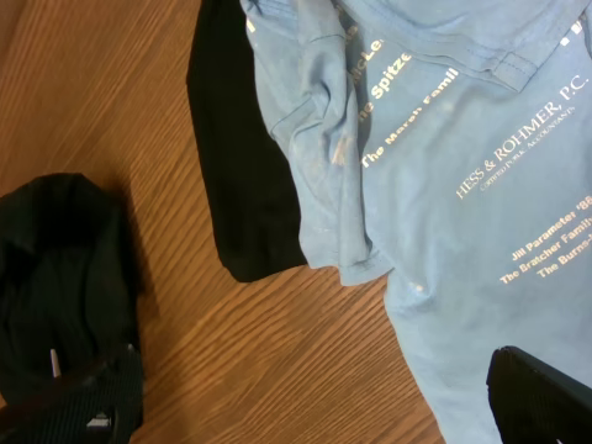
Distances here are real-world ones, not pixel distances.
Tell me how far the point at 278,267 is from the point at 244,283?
4.1 cm

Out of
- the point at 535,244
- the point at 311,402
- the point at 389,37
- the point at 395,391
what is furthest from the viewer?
the point at 311,402

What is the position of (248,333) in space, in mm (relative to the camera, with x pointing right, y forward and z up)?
(-40, 347, -96)

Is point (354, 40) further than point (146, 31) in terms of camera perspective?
No

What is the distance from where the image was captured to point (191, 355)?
1.246ft

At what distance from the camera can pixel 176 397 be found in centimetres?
39.6

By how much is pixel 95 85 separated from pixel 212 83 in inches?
6.00

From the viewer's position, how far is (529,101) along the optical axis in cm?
21.5

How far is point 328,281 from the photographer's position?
0.31 metres

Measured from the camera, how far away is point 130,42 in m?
0.37

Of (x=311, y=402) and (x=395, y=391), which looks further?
(x=311, y=402)

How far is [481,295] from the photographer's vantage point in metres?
0.25

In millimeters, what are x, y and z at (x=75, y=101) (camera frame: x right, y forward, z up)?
(-221, 410, 121)

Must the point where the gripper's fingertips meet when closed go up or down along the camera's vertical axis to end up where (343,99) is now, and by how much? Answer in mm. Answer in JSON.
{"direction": "up", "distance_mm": 111}

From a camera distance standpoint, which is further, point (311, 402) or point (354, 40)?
point (311, 402)

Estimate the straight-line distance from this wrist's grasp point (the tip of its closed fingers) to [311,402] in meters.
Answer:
0.26

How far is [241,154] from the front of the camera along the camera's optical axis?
0.32 m

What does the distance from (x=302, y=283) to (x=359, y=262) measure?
6.9cm

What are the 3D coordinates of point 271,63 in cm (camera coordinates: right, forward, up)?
(-1.7, 28.5, 11.3)

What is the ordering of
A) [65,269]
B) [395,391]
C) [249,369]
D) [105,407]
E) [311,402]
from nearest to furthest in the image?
[105,407] → [395,391] → [311,402] → [249,369] → [65,269]

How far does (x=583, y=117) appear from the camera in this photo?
0.21 meters

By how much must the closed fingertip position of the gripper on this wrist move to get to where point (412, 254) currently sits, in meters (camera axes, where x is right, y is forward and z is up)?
(0.072, 0.164, 0.013)

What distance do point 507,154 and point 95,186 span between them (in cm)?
35.8

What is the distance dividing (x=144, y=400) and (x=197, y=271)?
164mm

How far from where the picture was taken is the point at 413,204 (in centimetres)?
25.0

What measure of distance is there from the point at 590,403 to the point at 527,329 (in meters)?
0.21

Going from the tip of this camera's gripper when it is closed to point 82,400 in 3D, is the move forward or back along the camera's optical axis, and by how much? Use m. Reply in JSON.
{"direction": "back", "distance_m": 0.021}
